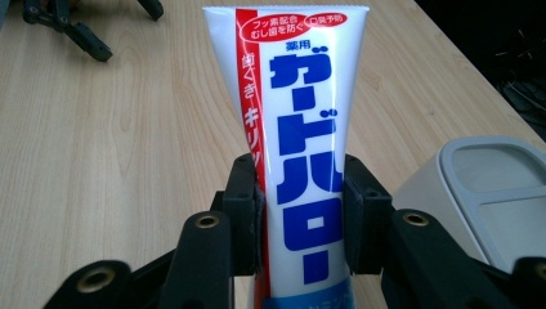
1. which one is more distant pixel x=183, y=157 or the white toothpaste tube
Pixel x=183, y=157.
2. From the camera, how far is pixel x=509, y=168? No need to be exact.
18 centimetres.
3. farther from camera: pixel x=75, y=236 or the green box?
I can't see the green box here.
